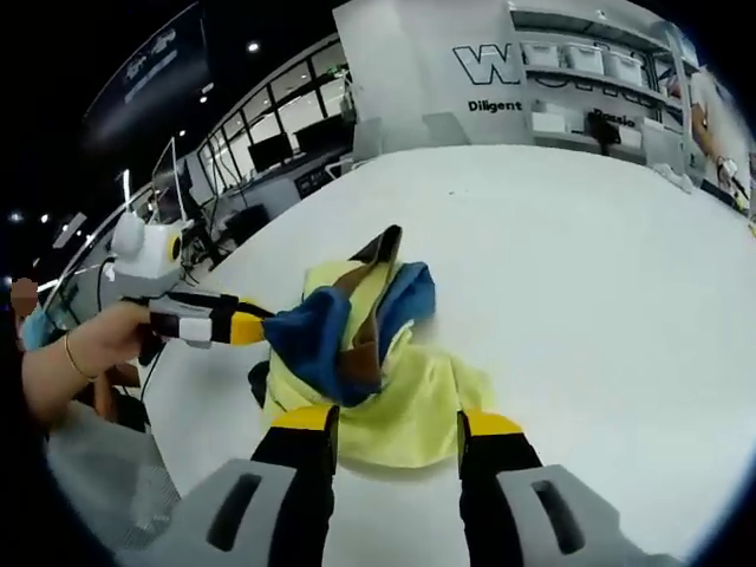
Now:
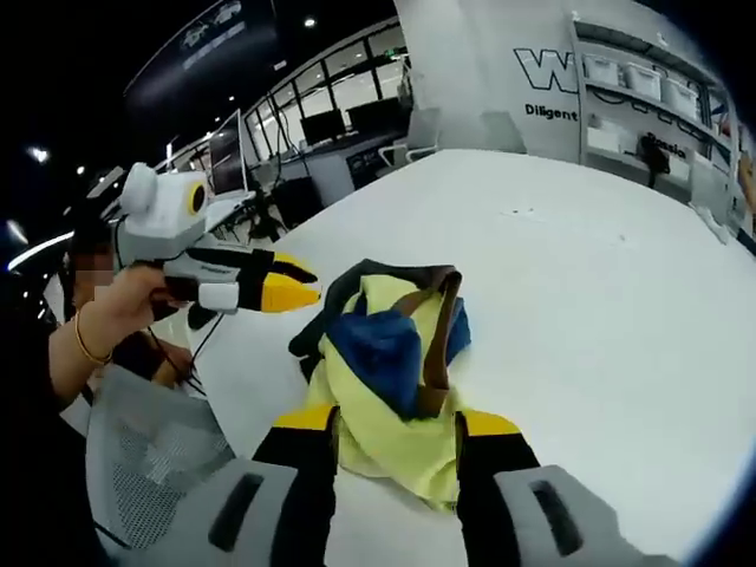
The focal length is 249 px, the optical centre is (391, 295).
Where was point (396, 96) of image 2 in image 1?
[339, 112]
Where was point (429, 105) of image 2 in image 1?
[371, 116]
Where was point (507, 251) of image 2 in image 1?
[451, 224]
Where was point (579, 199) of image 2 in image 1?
[527, 171]
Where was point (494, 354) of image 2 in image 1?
[443, 327]
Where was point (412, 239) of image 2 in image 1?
[351, 232]
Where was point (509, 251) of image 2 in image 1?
[453, 223]
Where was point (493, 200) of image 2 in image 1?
[436, 185]
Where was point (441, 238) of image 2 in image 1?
[380, 225]
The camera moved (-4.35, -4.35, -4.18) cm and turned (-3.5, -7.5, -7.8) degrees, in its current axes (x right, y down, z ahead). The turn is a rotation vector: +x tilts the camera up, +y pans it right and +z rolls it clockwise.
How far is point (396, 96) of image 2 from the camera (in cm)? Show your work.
Same point in image 1: (339, 112)
Lens distortion: too large to triangulate
Estimated depth ≈ 192.5 cm
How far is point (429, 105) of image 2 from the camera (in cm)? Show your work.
Same point in image 1: (371, 116)
Lens distortion: too large to triangulate
Estimated depth ≈ 189.8 cm
